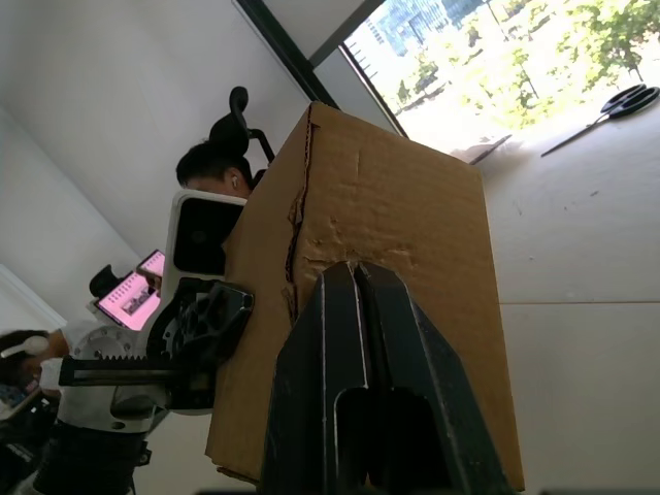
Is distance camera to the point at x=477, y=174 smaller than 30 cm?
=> Yes
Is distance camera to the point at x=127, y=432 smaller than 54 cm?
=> Yes
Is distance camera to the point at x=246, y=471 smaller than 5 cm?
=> No
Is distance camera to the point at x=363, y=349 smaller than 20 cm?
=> Yes
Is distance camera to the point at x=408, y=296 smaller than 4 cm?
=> No
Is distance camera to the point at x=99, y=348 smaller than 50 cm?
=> Yes
